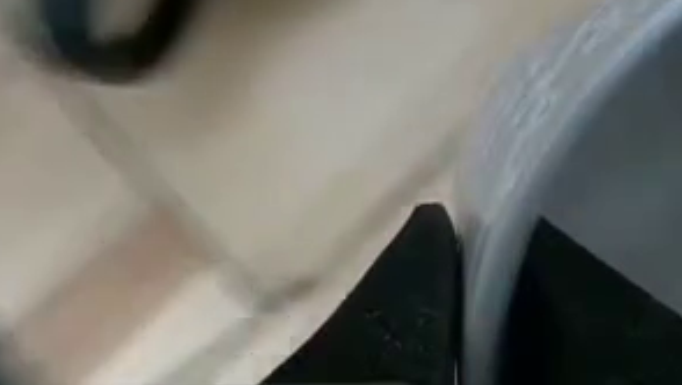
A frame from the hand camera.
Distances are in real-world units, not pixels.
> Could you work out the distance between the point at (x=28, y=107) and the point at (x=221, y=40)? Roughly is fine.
Around 3in.
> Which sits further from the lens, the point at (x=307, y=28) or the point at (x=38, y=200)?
The point at (x=38, y=200).
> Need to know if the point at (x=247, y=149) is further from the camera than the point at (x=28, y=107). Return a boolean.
False
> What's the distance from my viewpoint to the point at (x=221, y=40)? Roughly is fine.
Around 9in.
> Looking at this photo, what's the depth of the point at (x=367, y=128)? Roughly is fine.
Around 9in.
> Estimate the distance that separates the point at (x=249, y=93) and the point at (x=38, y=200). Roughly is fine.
Around 4in.
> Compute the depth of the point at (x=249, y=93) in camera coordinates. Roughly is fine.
Around 9in.
